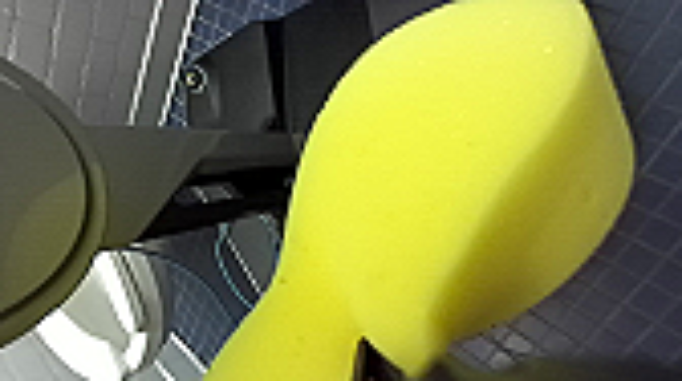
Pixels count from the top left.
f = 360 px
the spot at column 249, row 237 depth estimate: 62.0 cm.
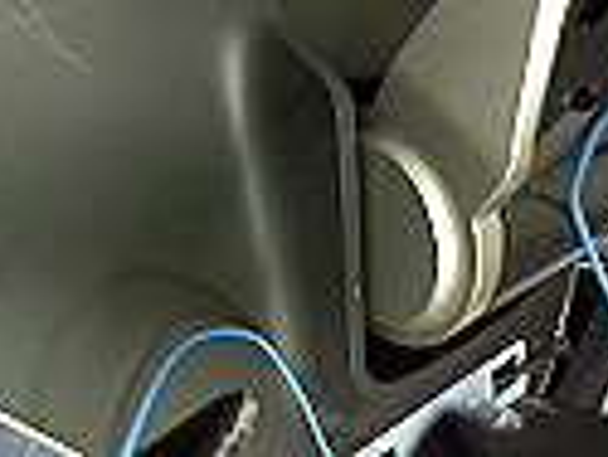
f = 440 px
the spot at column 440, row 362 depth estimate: 28.5 cm.
